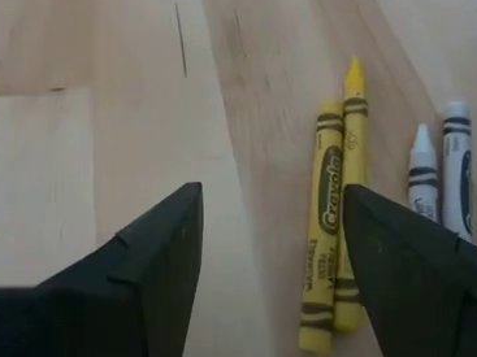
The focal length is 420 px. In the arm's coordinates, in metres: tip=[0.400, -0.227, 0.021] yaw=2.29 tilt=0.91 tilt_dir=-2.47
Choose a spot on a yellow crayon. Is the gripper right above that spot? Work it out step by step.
Yellow crayon: pixel (325, 230)
Going straight down, the gripper lands at: (265, 228)
Error right in the picture ≈ 0.016 m
Error up in the picture ≈ -0.002 m
Picture right, in the arm's axes = (cos(yaw), sin(yaw)) = (cos(2.29), sin(2.29)) = (-0.659, 0.752)
Picture up, in the arm's axes = (-sin(yaw), cos(yaw)) = (-0.752, -0.659)
Move = error right · picture right + error up · picture up = 0.016 · (-0.659, 0.752) + (-0.002) · (-0.752, -0.659) = (-0.009, 0.013) m
Target = tip + move = (0.400, -0.227) + (-0.009, 0.013) = (0.391, -0.214) m
Distance to move = √((-0.009)² + 0.013²) = 0.016 m
Lined up (within 0.02 m)? 0.016 < 0.02, so yes
